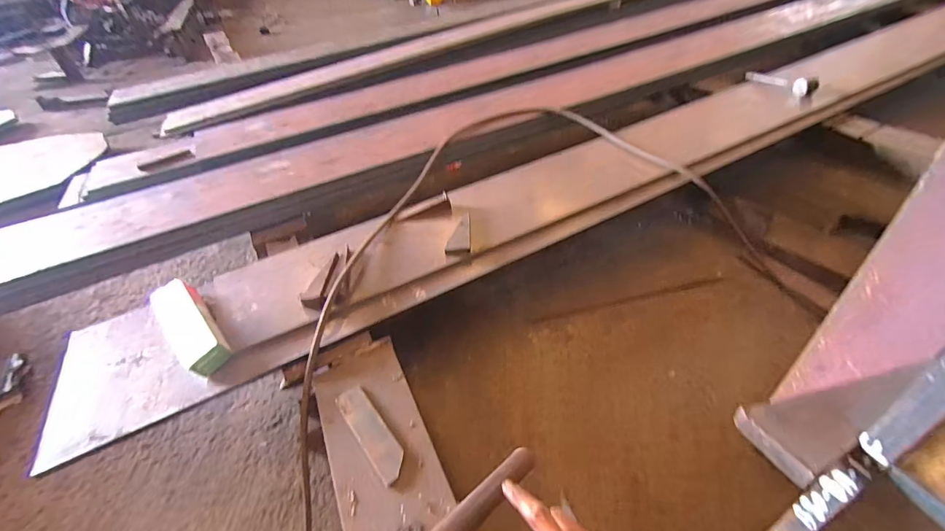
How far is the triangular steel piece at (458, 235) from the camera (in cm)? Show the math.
Endpoints: (466, 212), (466, 254)
Real span ≈ 12.6 cm
Apparent span = 254 - 212 = 42 px
Focal length ≈ 410 px
Depth = focal length × real span / apparent span = 410 × 12.6 / 42 = 123.0 cm
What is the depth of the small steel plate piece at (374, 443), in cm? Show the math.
Endpoints: (346, 390), (398, 476)
Real span ≈ 21.0 cm
Apparent span = √((398 - 346)² + (476 - 390)²) = 100 px
Depth = focal length × real span / apparent span = 410 × 21.0 / 100 = 86.1 cm
